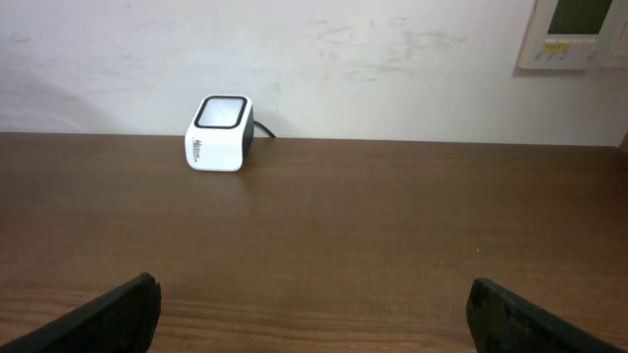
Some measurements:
Looking at this photo, would you say the pale wall panel at pixel [559, 57] is nearer to the camera than the point at [330, 277]? Write 1 for yes and 0 for no.
0
Which is nearer to us in this shot, the point at [226, 11] or the point at [436, 294]?
The point at [436, 294]
The point at [609, 161] is how far from the camera, in centimetres? A rough figure will do.
About 56 cm
Pick the farther one: the point at [221, 45] or the point at [613, 252].
The point at [221, 45]
distance from the point at [436, 294] to the white wall at pixel [395, 57], in centimetres? A rough figure will do.
About 41 cm
Depth reading at the point at [13, 20], in centimetres? A rough figure will do.
About 55 cm
Could you estimate how far the white wall at pixel [395, 57] is from the camera, in centimetres? A rough figure will do.
About 55 cm
